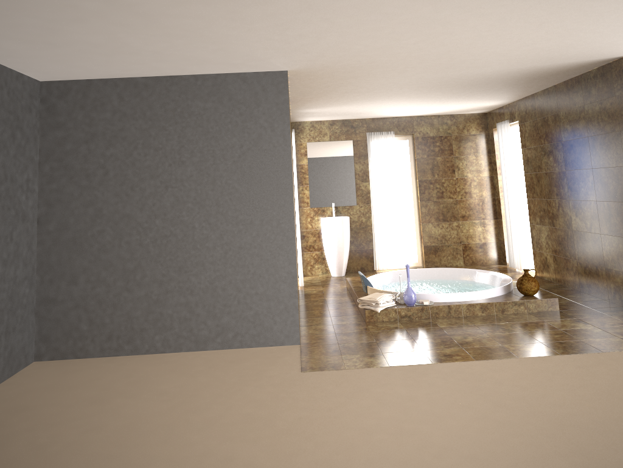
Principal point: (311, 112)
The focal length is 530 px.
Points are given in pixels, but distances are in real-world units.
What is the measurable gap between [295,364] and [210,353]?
858 millimetres

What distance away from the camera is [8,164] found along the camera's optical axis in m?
4.33

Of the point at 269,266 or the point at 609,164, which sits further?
the point at 609,164

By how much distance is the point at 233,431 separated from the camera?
304 centimetres

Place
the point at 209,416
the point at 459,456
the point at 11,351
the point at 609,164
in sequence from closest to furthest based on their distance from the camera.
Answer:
1. the point at 459,456
2. the point at 209,416
3. the point at 11,351
4. the point at 609,164

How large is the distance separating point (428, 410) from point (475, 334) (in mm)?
1721

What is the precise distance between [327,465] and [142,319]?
2.60 metres

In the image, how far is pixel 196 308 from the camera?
185 inches

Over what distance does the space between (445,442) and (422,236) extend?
595 cm

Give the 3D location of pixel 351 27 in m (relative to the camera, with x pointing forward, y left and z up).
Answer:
(3.81, -0.29, 0.62)

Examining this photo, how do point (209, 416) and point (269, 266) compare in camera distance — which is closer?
point (209, 416)

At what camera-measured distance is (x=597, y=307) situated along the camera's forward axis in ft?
17.9

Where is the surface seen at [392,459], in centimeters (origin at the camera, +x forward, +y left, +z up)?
(264, -41, -174)

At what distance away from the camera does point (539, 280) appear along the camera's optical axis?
7075 millimetres

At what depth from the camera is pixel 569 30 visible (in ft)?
13.7

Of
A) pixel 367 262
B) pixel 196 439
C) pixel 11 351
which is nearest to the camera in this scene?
pixel 196 439

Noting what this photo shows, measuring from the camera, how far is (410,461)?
2.61m

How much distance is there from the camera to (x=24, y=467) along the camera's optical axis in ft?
9.06

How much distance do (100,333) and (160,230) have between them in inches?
39.9

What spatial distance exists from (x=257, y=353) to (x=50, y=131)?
2753mm

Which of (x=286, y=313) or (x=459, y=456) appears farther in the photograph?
(x=286, y=313)

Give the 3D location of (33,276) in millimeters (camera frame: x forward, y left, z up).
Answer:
(4651, 2462, -1444)

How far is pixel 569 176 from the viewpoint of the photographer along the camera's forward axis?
6354 mm
